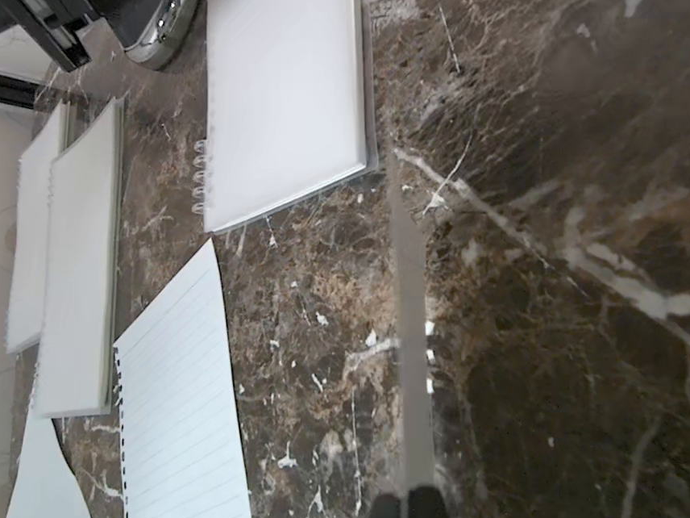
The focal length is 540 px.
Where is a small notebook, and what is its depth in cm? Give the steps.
Position in the image: (84, 173)
Edge pixels: (72, 415), (84, 133)
Apparent size = sqrt((84 - 72)^2 + (415 - 133)^2) = 282 px
Physical size ≈ 25.6 cm
Distance from the camera = focal length * physical size / apparent size = 540 * 25.6 / 282 = 49.0 cm
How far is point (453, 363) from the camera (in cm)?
19.7
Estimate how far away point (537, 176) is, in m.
0.181
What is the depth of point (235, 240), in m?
0.321
